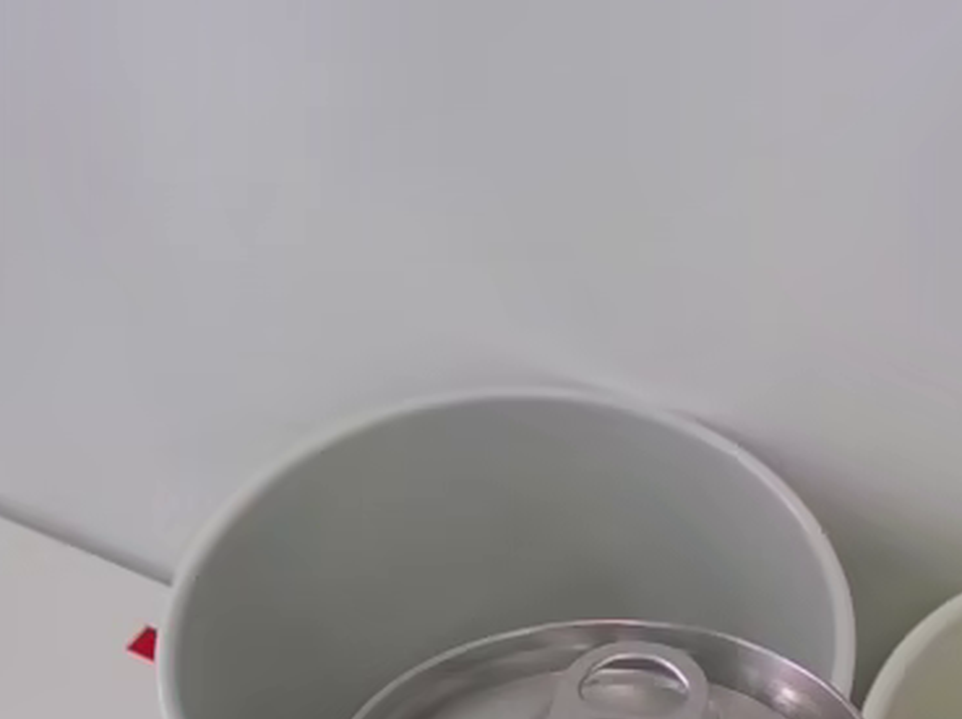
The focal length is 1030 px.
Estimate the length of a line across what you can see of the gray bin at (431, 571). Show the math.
Actual size: about 21.1 cm
Edges: (162, 692), (797, 495)
Size in the image = sqrt((797 - 162)^2 + (692 - 495)^2) = 665 px
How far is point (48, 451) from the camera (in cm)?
58.5
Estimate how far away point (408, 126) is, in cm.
35.4
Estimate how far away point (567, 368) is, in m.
0.39
